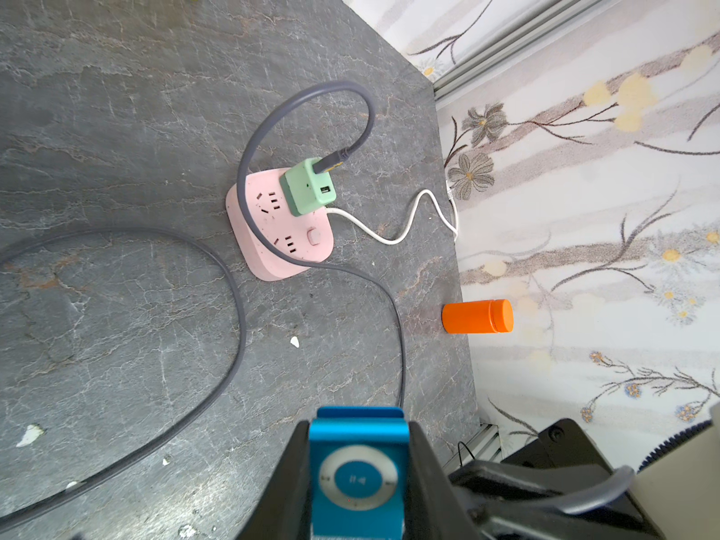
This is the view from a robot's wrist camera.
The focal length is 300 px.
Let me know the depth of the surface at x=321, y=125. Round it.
about 15 in
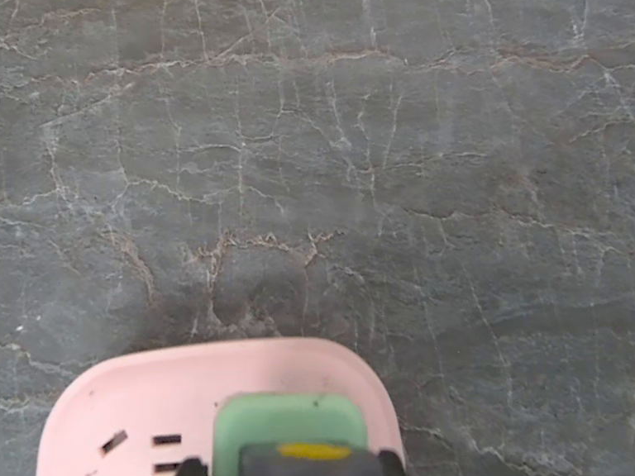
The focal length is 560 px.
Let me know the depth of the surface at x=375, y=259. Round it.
about 7 in
